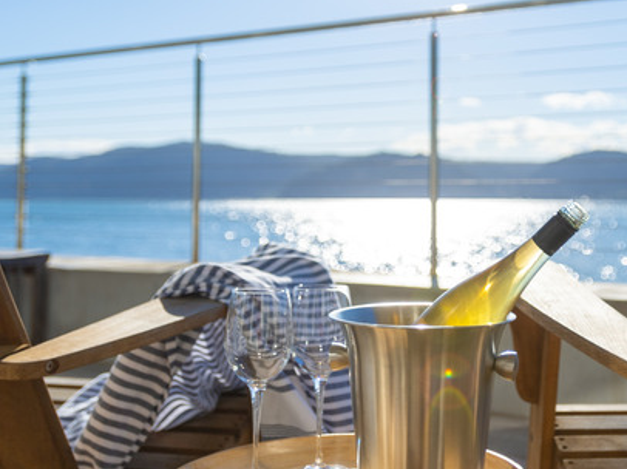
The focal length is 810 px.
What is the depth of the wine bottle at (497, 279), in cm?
96.8
